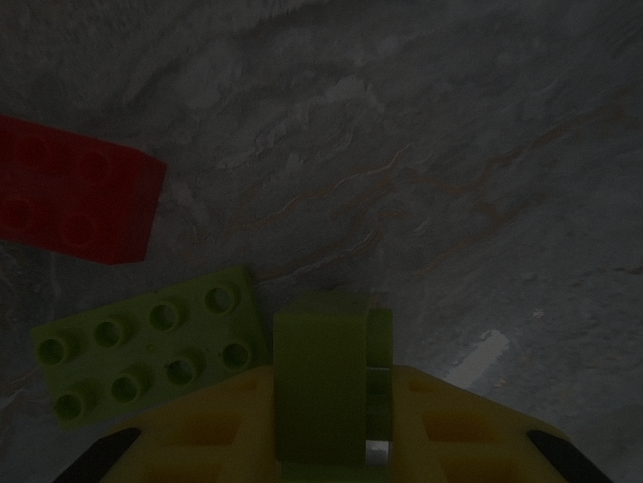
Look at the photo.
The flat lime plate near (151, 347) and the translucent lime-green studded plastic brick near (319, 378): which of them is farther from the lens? the flat lime plate
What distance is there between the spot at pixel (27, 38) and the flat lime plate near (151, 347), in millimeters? ~102 mm
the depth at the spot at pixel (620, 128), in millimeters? ~125 mm
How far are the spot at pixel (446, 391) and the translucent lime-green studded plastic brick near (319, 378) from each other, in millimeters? ~25 mm
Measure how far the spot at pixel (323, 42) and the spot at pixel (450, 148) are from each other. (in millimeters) ~52 mm
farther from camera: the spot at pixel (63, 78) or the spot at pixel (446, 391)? the spot at pixel (63, 78)
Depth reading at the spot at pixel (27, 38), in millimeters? ~121 mm
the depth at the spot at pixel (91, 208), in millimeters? ~104 mm
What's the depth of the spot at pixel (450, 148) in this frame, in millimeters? ~123 mm
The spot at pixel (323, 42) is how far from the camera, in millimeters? ~123 mm
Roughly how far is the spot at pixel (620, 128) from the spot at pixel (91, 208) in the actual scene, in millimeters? ~160 mm
